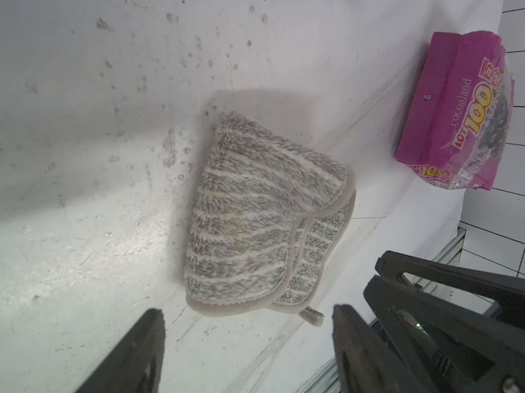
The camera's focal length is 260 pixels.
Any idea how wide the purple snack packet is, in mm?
109 millimetres
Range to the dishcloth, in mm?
168 millimetres
